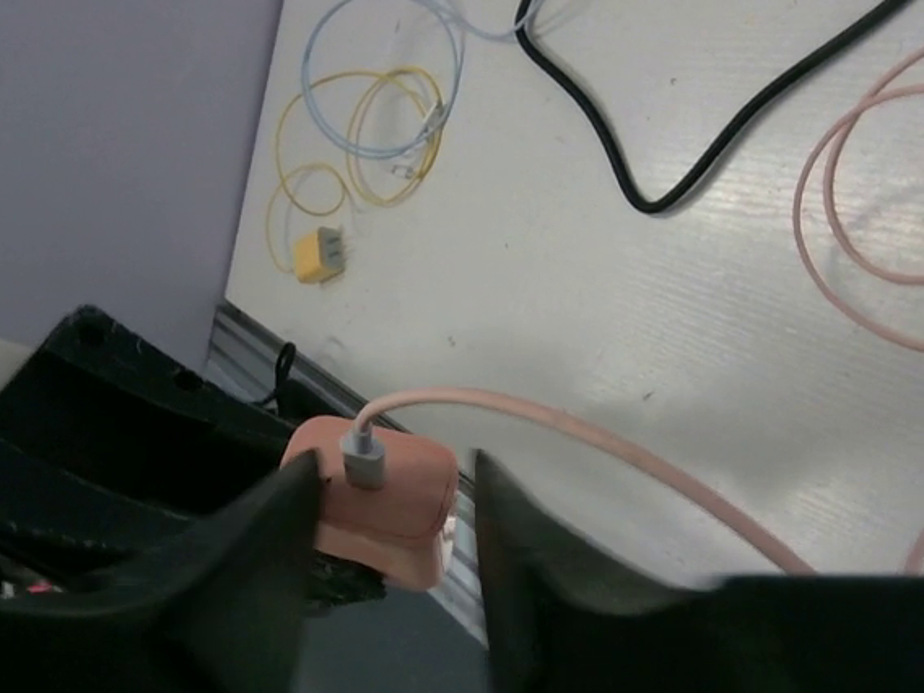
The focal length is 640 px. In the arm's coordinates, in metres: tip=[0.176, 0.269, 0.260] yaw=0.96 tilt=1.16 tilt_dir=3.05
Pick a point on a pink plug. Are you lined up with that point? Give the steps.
Pink plug: at (391, 527)
Spot straight below the gripper: (393, 466)
Offset right in the picture ≈ -0.002 m
Offset up in the picture ≈ -0.015 m
Picture right, in the arm's axes = (cos(yaw), sin(yaw)) = (cos(0.96), sin(0.96)) = (0.574, 0.819)
Picture up, in the arm's axes = (-sin(yaw), cos(yaw)) = (-0.819, 0.574)
Move = offset right × picture right + offset up × picture up = -0.002 × (0.574, 0.819) + (-0.015) × (-0.819, 0.574) = (0.011, -0.010) m
Target = tip + move = (0.176, 0.269) + (0.011, -0.010) = (0.187, 0.259) m
Length of the move = √(0.011² + (-0.010)²) = 0.015 m
Lined up (within 0.02 m)? 0.015 < 0.02, so yes
